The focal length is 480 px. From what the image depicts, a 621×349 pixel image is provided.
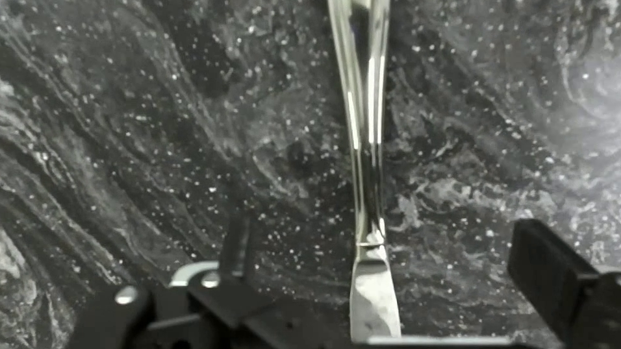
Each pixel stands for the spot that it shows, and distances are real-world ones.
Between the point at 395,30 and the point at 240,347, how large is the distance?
0.122m

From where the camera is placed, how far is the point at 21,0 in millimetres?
172

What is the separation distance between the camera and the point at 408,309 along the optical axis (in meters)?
0.194

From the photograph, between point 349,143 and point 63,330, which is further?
point 63,330

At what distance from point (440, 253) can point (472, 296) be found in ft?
0.076

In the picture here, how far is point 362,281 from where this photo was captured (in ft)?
0.610

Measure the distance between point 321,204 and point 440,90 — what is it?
61 millimetres

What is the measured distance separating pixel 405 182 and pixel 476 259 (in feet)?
0.138

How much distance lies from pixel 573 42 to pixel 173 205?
15.7 cm

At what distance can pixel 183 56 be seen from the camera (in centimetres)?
17.4

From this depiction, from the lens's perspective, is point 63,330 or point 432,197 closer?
point 432,197

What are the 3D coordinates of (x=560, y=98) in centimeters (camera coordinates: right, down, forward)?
(8.8, -2.7, 17.2)

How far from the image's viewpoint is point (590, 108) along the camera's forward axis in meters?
0.173

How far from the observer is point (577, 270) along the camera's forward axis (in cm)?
12.7

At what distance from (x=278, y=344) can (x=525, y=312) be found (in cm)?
14.3

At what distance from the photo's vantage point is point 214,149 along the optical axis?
18.1 cm

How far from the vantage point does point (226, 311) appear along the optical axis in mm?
101

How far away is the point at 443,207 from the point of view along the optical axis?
18.3 centimetres

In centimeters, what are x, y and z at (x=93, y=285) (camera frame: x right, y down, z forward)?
(-9.2, 4.7, 19.7)

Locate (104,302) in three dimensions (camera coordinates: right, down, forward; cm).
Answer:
(-4.5, 2.8, 10.2)

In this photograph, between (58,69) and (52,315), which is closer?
(58,69)
